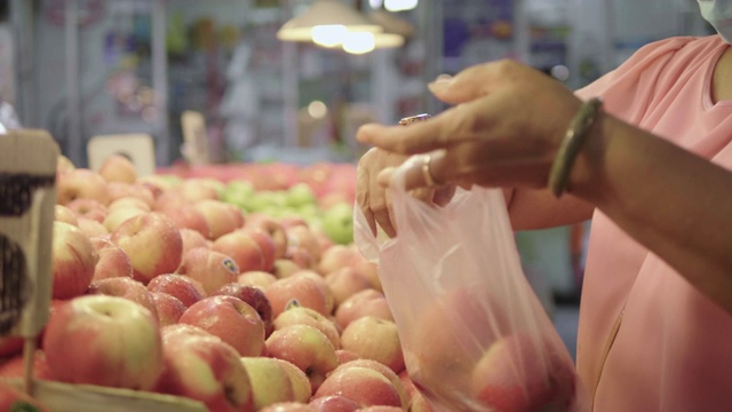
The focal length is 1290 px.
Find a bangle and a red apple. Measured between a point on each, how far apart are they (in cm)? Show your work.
Bangle: at (572, 145), depth ≈ 84.8 cm
Red apple: at (104, 342), depth ≈ 82.2 cm
Offset in the image plane ≈ 32.7 cm
Depth offset = 84.8 - 82.2 = 2.6 cm
Distance = √(offset in the image plane² + depth offset²) = √(32.7² + 2.6²) = 32.8 cm
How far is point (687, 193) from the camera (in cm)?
85.8
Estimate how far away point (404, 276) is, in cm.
99.0
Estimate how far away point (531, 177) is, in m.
0.86
